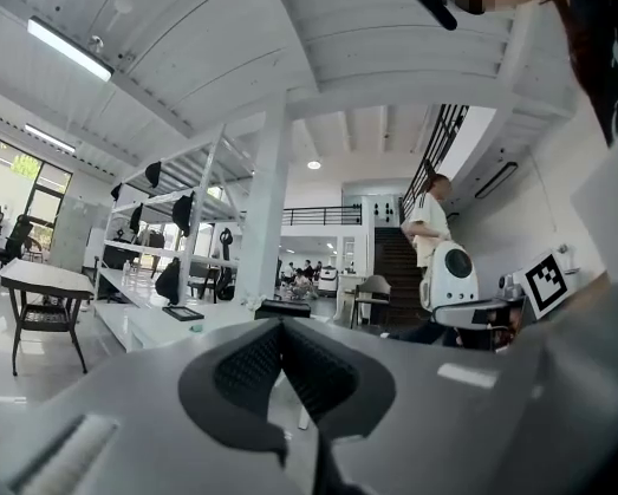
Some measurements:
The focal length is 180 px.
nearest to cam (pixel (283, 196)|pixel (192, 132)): pixel (283, 196)
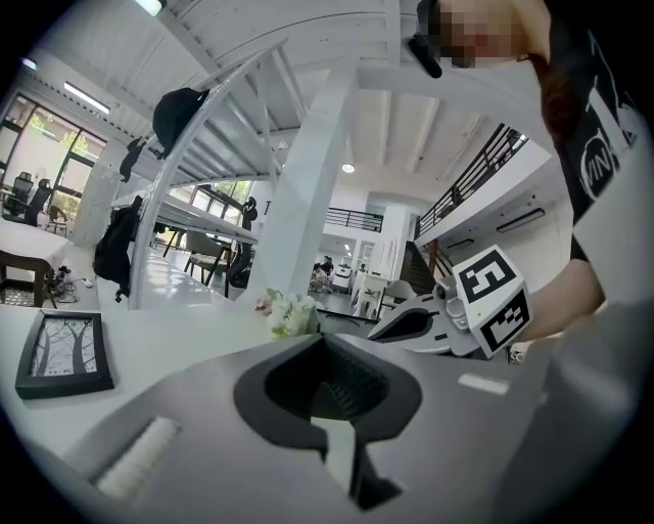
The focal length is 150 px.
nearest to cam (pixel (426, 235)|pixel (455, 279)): pixel (455, 279)
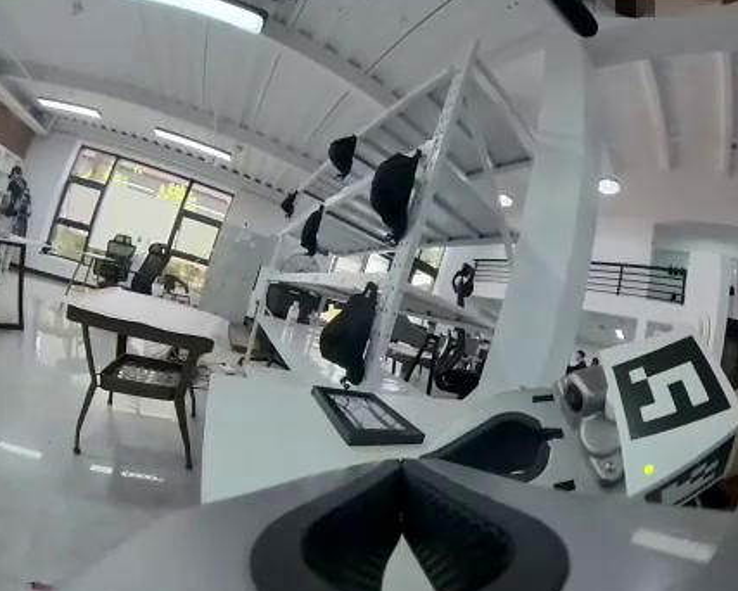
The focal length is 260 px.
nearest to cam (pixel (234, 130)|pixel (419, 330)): pixel (419, 330)
